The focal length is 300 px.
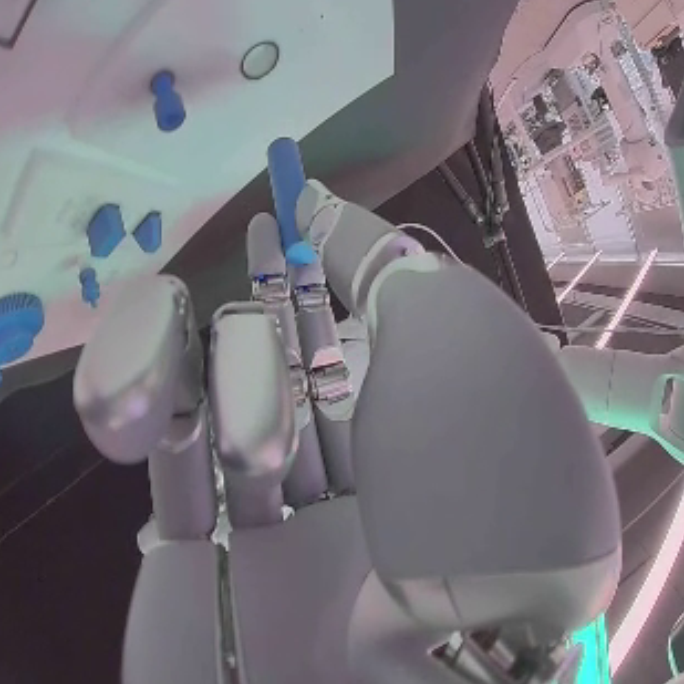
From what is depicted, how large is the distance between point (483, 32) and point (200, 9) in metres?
0.243

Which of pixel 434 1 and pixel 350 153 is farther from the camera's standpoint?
pixel 350 153

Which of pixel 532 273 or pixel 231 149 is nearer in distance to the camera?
pixel 231 149

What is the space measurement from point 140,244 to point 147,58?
11.3 centimetres

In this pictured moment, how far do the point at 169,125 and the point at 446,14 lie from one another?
0.642ft

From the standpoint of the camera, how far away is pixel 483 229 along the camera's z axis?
23.75 inches

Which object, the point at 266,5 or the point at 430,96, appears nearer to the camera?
the point at 266,5

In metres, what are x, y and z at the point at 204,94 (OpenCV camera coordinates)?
(-0.072, -0.097, 0.122)

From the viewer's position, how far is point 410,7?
0.452 ft

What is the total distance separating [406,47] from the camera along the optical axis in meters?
0.176

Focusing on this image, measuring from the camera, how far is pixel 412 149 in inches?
15.73

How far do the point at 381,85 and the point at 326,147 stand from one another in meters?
0.073

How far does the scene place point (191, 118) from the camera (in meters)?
0.131

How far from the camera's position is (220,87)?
0.410 feet

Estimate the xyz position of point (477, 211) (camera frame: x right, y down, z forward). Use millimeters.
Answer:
(300, -234, 596)

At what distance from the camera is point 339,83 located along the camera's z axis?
0.591 feet

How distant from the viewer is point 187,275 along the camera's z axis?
1.077 feet
